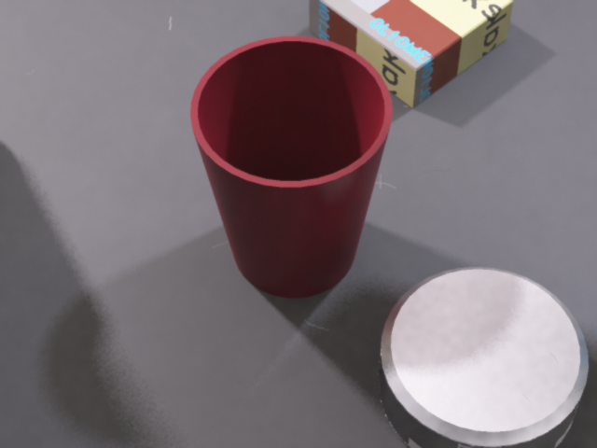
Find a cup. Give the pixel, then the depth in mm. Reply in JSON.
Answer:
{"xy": [292, 136], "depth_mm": 565}

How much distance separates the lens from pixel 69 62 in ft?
2.146

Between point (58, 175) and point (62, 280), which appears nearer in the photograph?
point (62, 280)

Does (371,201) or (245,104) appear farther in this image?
(371,201)

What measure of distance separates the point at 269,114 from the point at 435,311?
0.380 ft

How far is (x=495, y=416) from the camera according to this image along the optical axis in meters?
0.488

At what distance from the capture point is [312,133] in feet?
1.843

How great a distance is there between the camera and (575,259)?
575 mm

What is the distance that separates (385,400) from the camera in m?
0.515

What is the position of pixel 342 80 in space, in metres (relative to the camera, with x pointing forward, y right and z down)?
(0.532, 0.019, -0.061)

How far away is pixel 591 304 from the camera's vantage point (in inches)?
22.05

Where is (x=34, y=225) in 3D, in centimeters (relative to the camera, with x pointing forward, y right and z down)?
(59.0, -12.6, 0.1)

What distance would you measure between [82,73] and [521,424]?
0.302 m

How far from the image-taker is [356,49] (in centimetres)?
63.9

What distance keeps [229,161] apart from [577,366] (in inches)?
6.87

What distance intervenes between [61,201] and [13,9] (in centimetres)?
13.9

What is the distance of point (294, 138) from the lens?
0.565 metres

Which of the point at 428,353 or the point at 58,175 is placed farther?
the point at 58,175
